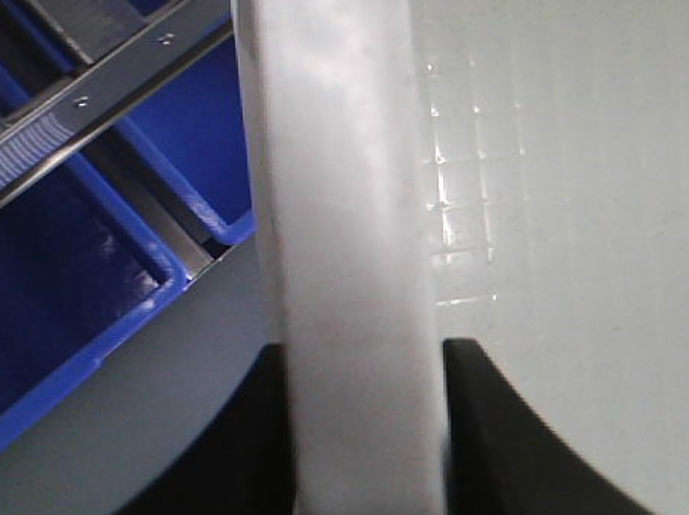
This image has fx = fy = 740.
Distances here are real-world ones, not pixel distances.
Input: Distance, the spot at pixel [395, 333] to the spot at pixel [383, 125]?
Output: 2.5 centimeters
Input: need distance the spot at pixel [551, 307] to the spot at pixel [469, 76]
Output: 9.7 centimeters
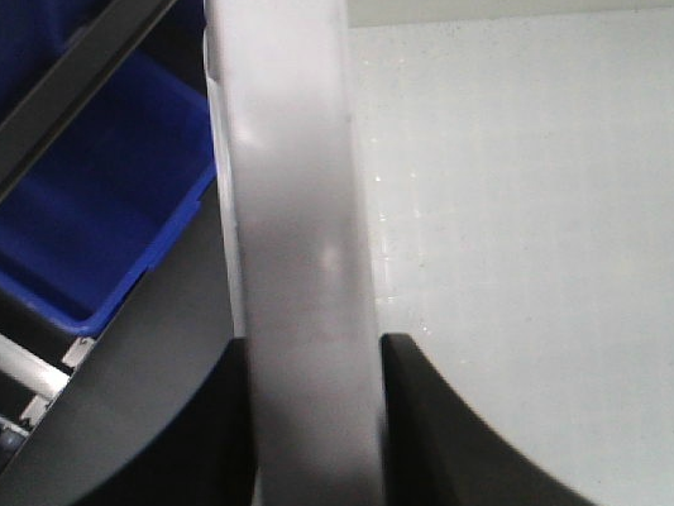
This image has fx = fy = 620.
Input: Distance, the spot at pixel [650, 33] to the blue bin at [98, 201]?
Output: 82.4 centimeters
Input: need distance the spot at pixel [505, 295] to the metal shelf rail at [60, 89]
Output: 38.8 centimeters
